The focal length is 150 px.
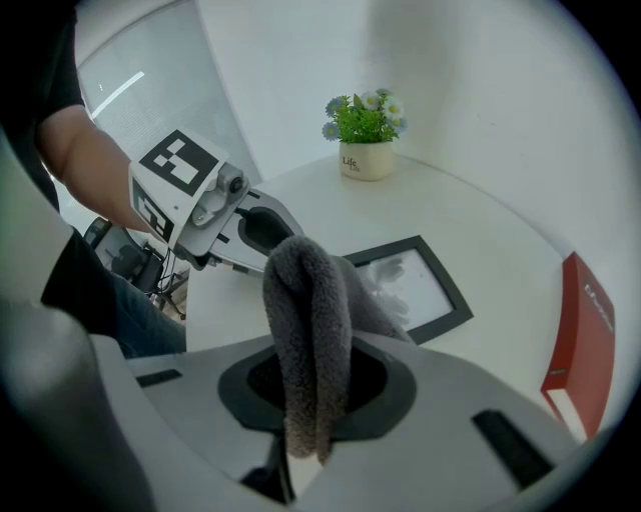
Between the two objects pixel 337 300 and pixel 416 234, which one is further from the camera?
pixel 416 234

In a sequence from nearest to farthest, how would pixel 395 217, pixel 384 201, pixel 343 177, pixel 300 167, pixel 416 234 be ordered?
1. pixel 416 234
2. pixel 395 217
3. pixel 384 201
4. pixel 343 177
5. pixel 300 167

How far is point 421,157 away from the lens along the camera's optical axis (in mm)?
320

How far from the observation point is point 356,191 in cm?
28.3

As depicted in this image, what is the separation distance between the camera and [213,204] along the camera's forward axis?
11.7 centimetres

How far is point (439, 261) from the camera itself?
150mm

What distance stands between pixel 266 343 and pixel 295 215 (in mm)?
231

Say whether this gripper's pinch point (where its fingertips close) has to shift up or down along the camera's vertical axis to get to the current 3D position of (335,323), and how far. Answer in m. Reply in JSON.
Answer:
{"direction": "up", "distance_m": 0.023}

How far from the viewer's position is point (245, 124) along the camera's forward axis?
893 mm

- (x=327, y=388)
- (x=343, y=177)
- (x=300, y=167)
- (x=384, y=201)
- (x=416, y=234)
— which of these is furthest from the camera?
(x=300, y=167)

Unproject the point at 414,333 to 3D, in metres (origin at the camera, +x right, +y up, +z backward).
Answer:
(0.084, -0.073, -0.116)

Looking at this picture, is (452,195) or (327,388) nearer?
(327,388)

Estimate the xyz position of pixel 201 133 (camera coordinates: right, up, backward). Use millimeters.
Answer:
(-935, 941, -806)

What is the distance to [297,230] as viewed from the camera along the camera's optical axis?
0.612ft

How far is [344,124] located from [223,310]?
37.6cm

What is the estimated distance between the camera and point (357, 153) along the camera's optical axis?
10.56 inches

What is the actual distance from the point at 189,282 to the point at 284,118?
1166mm

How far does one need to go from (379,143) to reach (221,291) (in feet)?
1.24

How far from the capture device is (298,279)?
0.219 feet

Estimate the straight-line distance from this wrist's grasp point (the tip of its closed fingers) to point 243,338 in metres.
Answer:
0.10

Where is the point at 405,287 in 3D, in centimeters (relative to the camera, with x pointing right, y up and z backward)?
(8.8, -3.6, -14.5)

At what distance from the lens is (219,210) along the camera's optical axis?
0.12 m

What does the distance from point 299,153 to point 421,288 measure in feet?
4.14

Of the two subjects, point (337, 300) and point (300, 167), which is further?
point (300, 167)

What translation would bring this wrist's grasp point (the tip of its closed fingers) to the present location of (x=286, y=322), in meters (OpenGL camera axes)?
(-0.008, 0.022, 0.043)

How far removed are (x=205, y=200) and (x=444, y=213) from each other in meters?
0.32

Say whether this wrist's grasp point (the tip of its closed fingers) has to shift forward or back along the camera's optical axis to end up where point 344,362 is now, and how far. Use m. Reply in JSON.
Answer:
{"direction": "back", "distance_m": 0.048}
